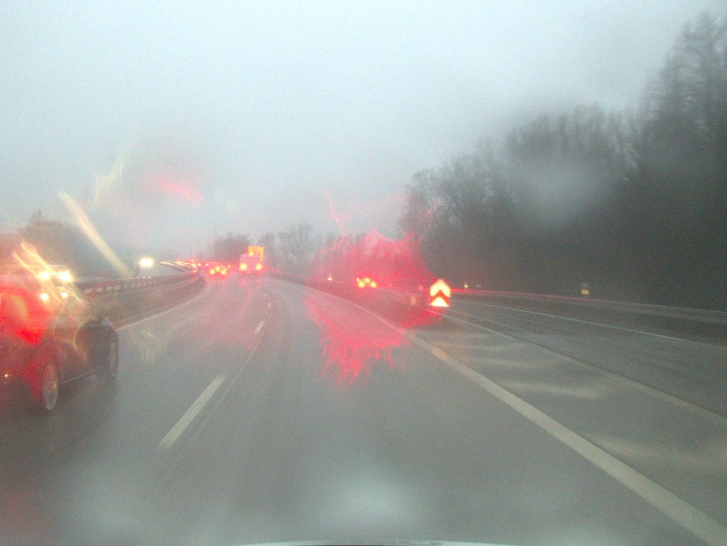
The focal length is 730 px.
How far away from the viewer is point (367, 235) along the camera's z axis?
69.5 feet

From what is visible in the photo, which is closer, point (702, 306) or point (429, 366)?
point (429, 366)

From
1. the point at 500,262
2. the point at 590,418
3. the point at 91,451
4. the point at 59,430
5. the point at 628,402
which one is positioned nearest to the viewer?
the point at 91,451

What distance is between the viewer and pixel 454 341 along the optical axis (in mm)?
21077

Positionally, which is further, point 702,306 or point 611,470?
point 702,306

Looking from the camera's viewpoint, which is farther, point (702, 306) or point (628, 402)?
point (702, 306)

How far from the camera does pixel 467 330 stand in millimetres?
21090

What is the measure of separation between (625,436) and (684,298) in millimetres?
24476

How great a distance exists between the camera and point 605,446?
21.3 feet

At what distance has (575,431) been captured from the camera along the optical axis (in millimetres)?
7004

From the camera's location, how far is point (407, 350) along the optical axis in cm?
2113

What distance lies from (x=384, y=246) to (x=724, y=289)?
12.7 metres

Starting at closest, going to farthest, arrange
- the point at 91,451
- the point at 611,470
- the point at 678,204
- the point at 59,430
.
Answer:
the point at 611,470, the point at 91,451, the point at 59,430, the point at 678,204

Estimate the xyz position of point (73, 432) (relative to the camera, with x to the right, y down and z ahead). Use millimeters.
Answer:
(-2698, 1416, 6768)

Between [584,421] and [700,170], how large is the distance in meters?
30.3

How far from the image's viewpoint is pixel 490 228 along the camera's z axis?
2104 cm

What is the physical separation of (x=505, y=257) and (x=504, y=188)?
73.8 inches

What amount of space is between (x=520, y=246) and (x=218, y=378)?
1283 centimetres

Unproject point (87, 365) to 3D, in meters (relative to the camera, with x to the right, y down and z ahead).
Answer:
(-3.35, 1.07, 8.83)

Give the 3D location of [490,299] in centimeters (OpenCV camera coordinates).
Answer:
(361, 72, 2108)

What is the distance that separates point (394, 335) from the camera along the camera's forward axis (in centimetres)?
2113

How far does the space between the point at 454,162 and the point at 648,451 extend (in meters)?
15.3

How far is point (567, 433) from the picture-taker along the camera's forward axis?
6.97 meters
